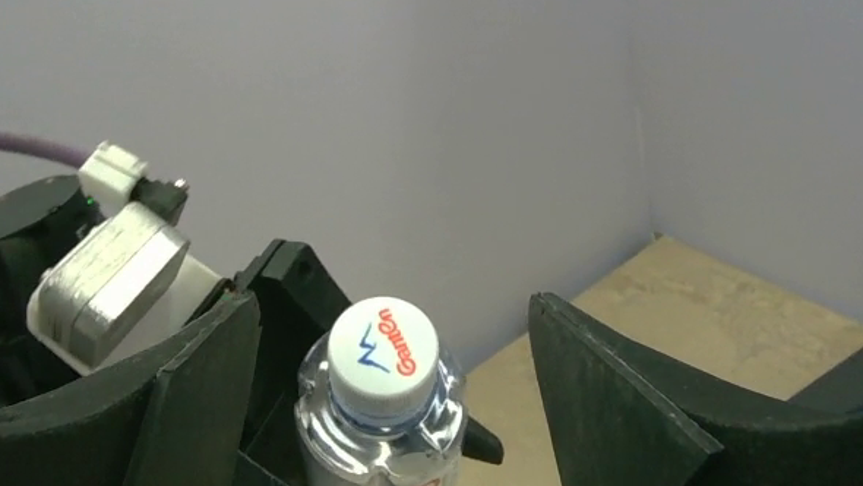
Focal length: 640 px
how far forward along the approach axis is the white cap relative to the finger tips
In centimeters, please. Format: JSON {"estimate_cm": 1.8}
For this frame, decide whether the end effector is aligned with the white cap to within 1.8 centimeters. Format: JSON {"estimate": false}
